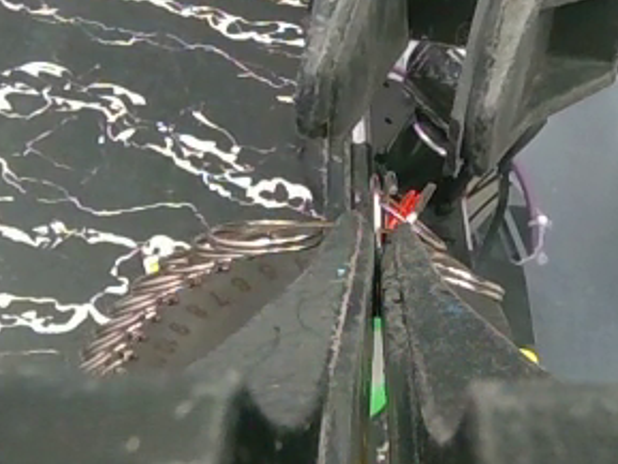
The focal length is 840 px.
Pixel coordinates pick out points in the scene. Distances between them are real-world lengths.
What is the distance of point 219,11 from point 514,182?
0.264 metres

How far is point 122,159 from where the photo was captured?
52.1 centimetres

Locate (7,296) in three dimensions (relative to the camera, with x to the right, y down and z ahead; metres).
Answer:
(-0.152, 0.031, 0.445)

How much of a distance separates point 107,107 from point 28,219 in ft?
0.330

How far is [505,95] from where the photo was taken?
0.434 ft

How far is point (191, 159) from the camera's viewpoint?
54.1cm

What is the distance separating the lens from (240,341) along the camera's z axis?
0.092 metres

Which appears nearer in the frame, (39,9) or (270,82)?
(39,9)

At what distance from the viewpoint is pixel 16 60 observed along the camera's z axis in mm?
536

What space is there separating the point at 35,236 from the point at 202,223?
9.5 centimetres

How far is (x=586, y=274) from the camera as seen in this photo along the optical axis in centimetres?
61.3

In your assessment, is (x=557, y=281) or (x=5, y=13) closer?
(x=5, y=13)

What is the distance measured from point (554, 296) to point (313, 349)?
1.740 ft

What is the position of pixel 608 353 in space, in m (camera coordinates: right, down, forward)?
(0.206, 0.083, 0.574)

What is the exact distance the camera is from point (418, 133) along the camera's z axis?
528mm

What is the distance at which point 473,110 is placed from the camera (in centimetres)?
13.1

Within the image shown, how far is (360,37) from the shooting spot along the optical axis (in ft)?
0.501

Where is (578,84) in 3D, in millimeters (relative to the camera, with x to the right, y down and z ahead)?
(59, -32, 177)

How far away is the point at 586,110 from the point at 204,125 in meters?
0.375

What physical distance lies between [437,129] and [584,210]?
204 millimetres
